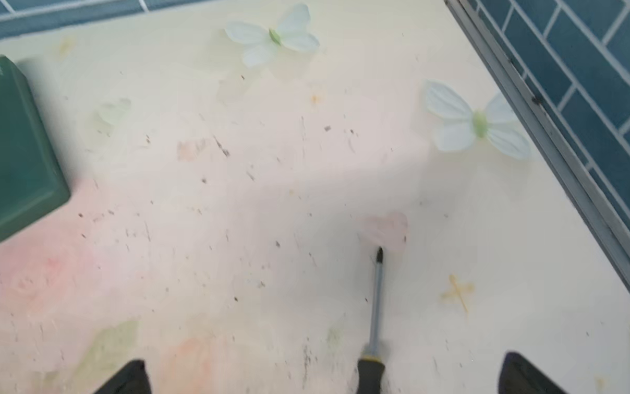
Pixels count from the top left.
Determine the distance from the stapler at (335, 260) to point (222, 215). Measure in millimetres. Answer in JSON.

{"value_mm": null}

Estimate the distance from the camera to the yellow-and-black screwdriver. Measure in millimetres. Answer in JSON.

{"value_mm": 233}

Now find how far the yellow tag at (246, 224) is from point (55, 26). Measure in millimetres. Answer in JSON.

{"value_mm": null}

Guess how far point (607, 15) is from the lens. Measure in millimetres. Answer in JSON.

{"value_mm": 297}

Report the depth value at point (623, 122). Measure in millimetres. Answer in JSON.

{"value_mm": 310}

